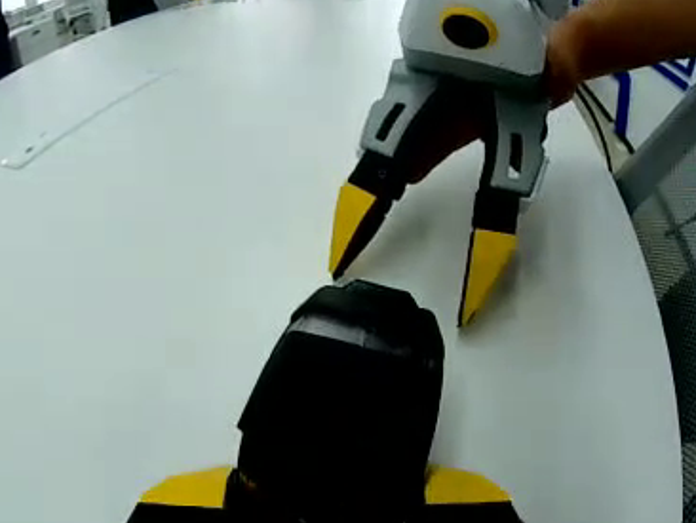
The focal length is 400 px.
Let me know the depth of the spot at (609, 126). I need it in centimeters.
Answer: 245.6
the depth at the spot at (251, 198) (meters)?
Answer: 0.273
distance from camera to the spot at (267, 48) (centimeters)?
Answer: 58.1
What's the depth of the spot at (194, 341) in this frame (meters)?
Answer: 0.185
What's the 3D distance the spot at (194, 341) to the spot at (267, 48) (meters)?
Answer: 0.556
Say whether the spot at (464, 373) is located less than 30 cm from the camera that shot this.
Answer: yes
